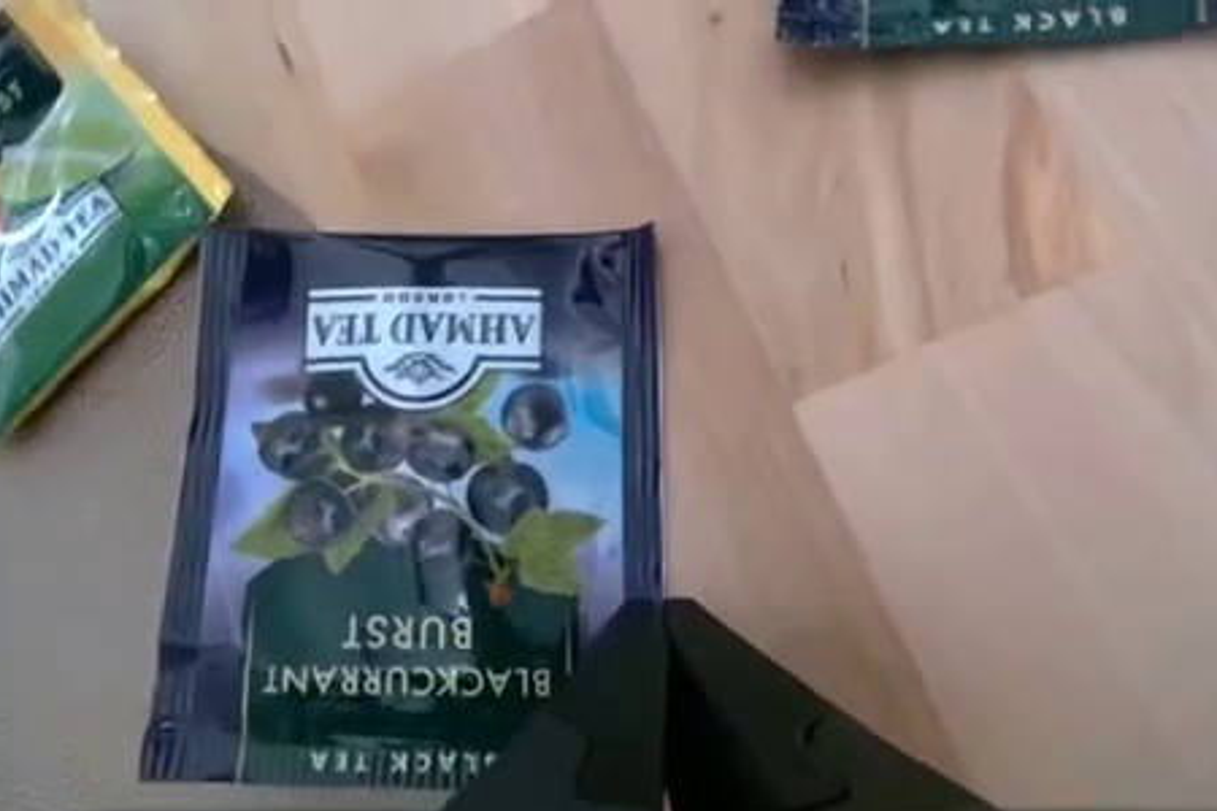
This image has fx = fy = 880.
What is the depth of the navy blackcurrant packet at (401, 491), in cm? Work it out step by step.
Real span ~ 7.2 cm
Edge pixels: (401, 236), (401, 785)
Span in pixels = 785 - 236 = 549 px
Distance from the camera = focal length * real span / span in pixels = 880 * 7.2 / 549 = 11.5 cm
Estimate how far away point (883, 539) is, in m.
0.103
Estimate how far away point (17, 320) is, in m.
0.141
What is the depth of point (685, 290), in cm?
11.3
